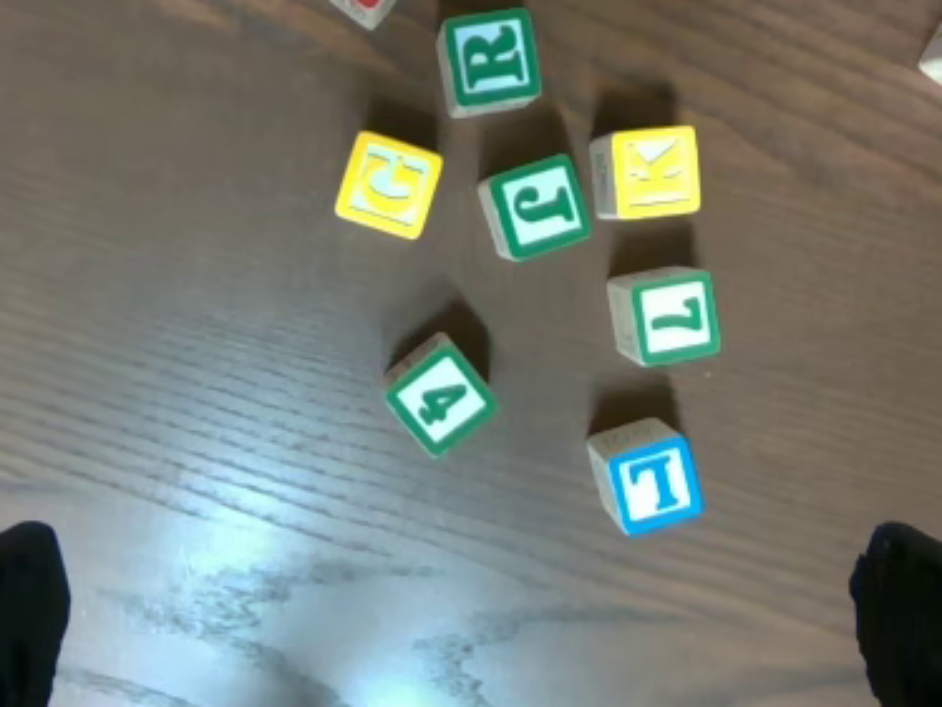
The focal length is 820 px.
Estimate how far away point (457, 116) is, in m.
0.31
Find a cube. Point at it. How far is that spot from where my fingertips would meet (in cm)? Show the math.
Where the fingertips would meet: at (446, 572), depth ≈ 9.5 cm
Cube: at (646, 479), depth ≈ 29.2 cm
Forward = object depth - fingertip depth = 29.2 - 9.5 = 19.7 cm
Right of the fingertips ≈ 6.9 cm
Down from the fingertips ≈ 3.6 cm
Straight-line distance = sqrt(forward^2 + right^2 + down^2) = sqrt(19.7^2 + 6.9^2 + 3.6^2) = 21.2 cm
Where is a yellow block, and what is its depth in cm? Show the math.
Location: (394, 169)
Edges: (345, 171), (431, 199)
Span in pixels = sqrt((431 - 345)^2 + (199 - 171)^2) = 90 px
Actual span ≈ 3.0 cm
Depth = focal length * actual span / span in pixels = 820 * 3.0 / 90 = 27.3 cm
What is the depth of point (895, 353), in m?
0.33
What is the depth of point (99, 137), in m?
0.29
